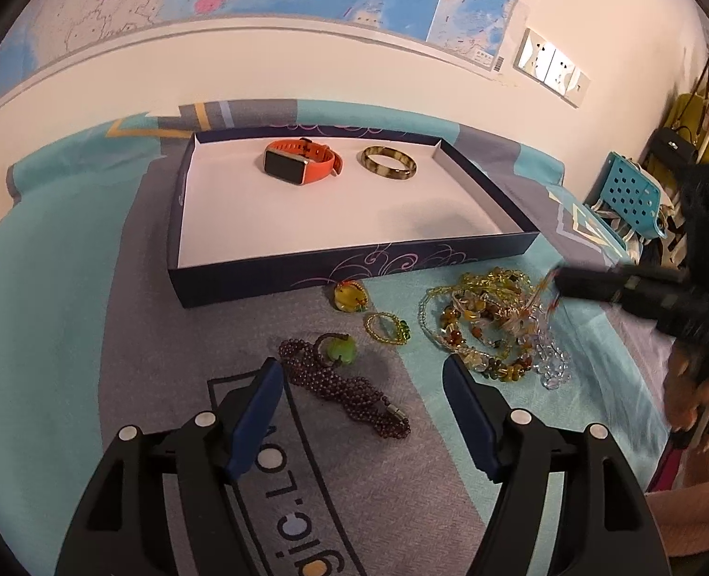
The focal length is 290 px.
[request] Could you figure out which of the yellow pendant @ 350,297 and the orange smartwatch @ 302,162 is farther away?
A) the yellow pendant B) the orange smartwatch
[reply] B
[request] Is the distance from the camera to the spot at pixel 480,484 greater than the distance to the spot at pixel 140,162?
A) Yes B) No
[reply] B
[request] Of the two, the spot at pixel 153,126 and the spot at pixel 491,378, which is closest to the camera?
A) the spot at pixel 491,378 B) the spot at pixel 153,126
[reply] A
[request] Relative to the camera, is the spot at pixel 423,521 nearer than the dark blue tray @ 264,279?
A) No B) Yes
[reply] B
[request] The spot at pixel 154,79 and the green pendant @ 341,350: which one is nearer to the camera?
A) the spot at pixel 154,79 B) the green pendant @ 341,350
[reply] B
